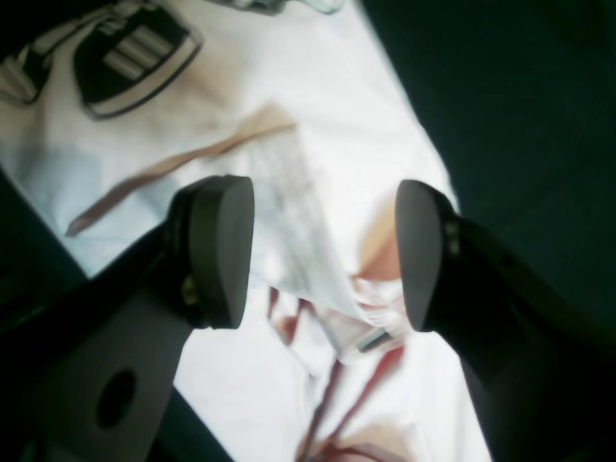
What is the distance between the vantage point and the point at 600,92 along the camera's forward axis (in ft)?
0.92

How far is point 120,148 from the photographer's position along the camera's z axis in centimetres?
20.5

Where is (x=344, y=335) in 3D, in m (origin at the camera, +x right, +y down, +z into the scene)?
(0.022, 0.063, 0.212)

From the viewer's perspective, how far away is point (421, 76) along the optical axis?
9.58 inches

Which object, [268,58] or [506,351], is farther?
[268,58]

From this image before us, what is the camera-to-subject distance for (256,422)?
25.4 centimetres

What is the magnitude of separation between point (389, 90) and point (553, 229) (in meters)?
0.19

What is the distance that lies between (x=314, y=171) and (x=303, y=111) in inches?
1.50

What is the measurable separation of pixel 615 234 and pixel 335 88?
291 millimetres

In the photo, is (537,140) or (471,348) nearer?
(471,348)

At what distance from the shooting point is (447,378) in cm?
27.1

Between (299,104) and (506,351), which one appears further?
(299,104)

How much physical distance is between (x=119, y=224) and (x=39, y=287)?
59 millimetres

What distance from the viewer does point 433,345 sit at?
263 mm

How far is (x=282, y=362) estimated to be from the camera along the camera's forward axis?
25.2 centimetres

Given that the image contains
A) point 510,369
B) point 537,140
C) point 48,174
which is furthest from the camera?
point 537,140

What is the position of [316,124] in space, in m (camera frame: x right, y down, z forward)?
(0.006, -0.069, 0.226)

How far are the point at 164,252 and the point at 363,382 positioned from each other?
0.20m

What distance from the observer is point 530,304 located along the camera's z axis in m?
0.06

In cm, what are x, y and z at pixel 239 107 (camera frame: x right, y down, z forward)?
(-4.1, -7.5, 21.5)

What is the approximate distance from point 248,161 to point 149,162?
0.187ft

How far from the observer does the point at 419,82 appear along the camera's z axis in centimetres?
24.4

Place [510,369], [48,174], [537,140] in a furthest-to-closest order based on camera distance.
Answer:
[537,140], [48,174], [510,369]
